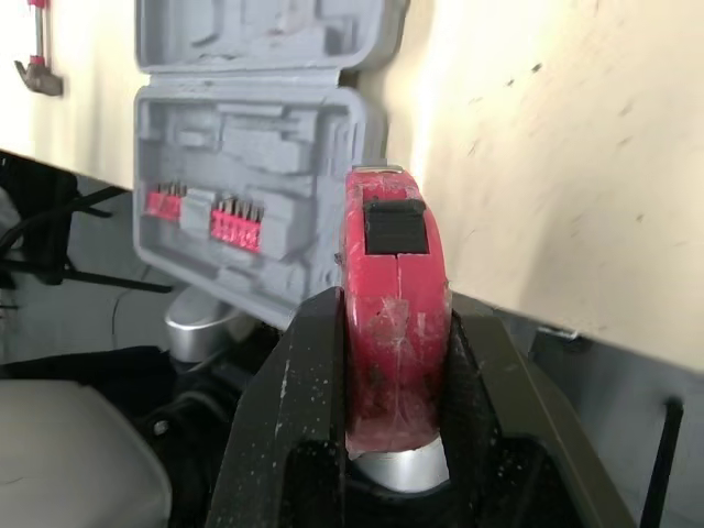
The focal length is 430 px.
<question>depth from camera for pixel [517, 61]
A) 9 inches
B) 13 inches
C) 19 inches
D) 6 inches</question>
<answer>D</answer>
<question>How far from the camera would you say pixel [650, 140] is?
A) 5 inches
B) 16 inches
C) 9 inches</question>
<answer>A</answer>
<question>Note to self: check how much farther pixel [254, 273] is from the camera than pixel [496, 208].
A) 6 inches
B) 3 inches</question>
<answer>B</answer>
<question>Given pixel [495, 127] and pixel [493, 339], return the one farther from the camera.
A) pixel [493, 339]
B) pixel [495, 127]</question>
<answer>B</answer>
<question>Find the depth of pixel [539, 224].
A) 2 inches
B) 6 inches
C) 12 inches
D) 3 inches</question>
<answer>B</answer>
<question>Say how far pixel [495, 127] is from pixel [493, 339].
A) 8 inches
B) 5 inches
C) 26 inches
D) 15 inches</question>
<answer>B</answer>
